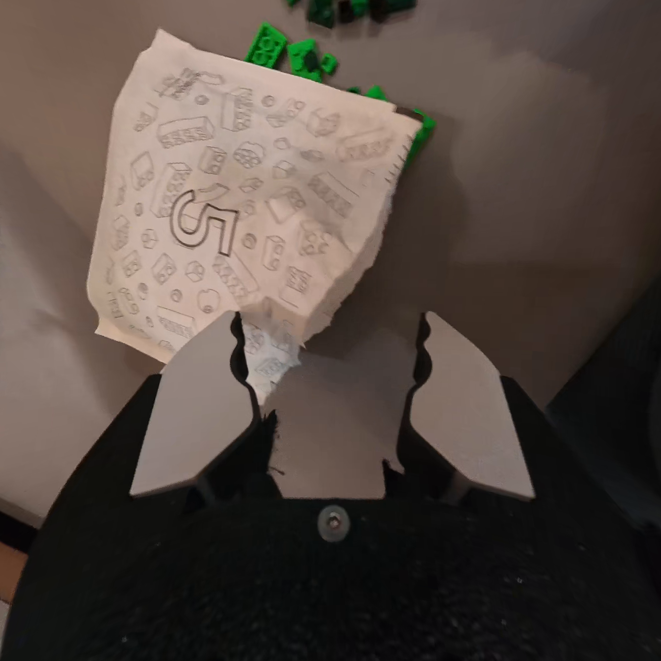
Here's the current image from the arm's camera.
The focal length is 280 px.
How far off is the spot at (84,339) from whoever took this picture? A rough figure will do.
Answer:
Around 0.23 m.
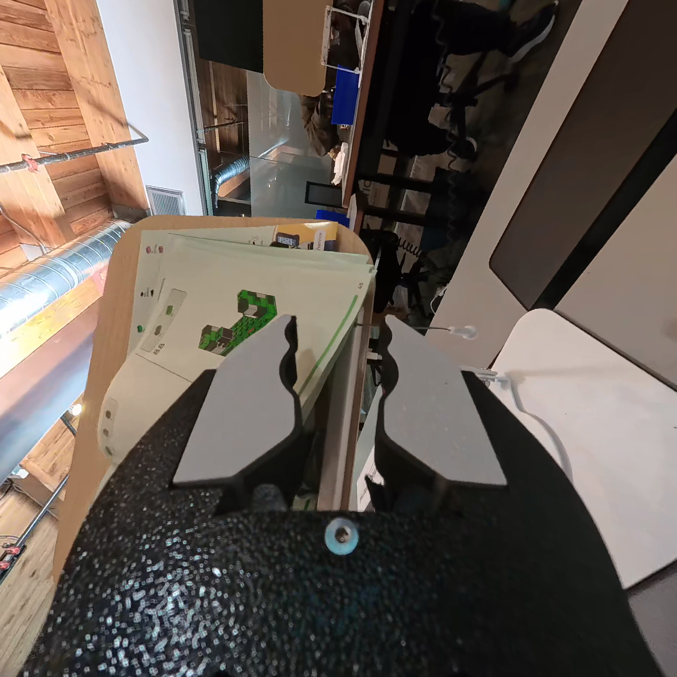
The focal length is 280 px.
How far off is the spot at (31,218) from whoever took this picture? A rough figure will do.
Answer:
Around 2.27 m.
